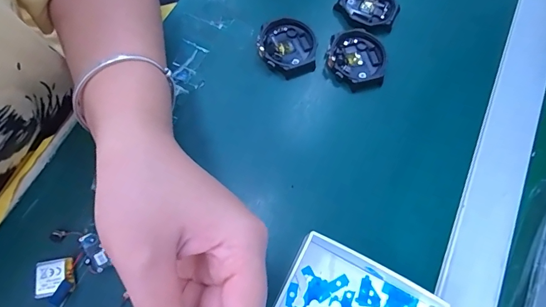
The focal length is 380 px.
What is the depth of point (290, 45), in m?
0.32
